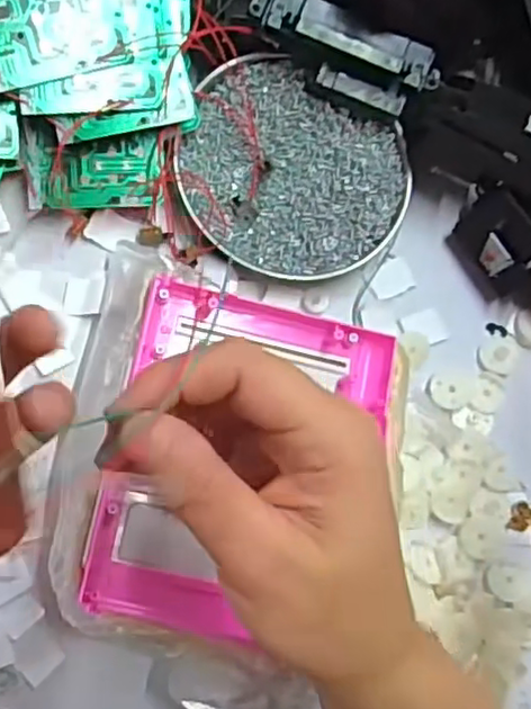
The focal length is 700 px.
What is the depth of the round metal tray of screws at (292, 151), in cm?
40.5
